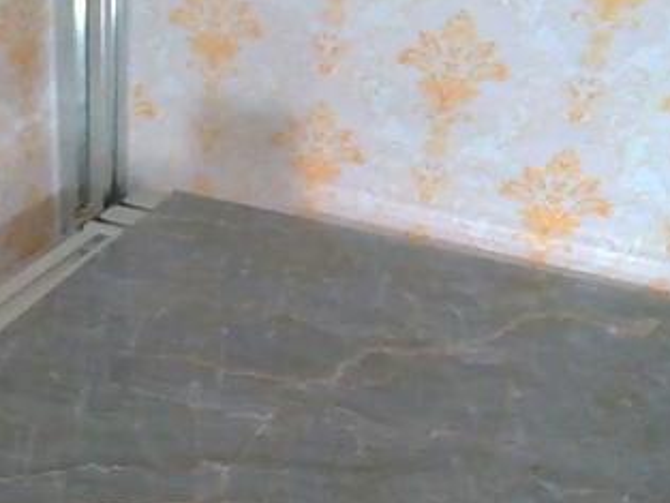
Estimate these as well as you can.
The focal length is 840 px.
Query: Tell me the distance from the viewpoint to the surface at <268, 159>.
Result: around 0.534 m
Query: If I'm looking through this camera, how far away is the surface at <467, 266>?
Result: around 0.483 m
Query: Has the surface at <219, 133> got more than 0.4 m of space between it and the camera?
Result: yes
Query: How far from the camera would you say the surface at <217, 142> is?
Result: around 0.541 m
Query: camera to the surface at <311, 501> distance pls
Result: around 0.287 m
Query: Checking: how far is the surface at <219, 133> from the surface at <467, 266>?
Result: around 0.178 m
